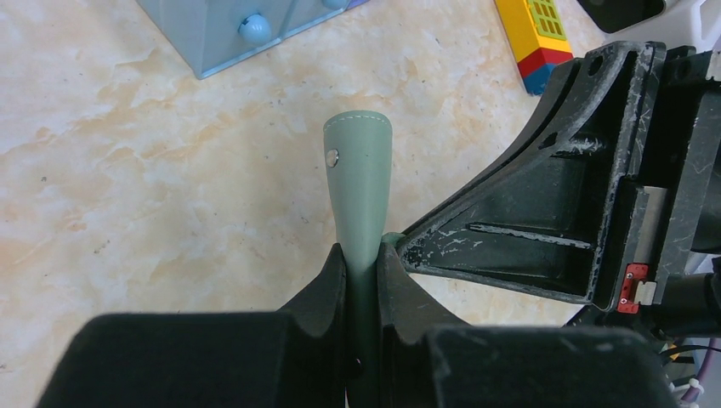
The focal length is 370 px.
* **the spot at pixel (604, 59) distance from viewpoint:** 0.135 m
* **more distant of the spot at pixel (178, 302) / the spot at pixel (544, 32):** the spot at pixel (544, 32)
* **camera depth of the spot at pixel (269, 67):** 0.268 m
* **lens-to-spot at pixel (114, 211) distance:** 0.198 m
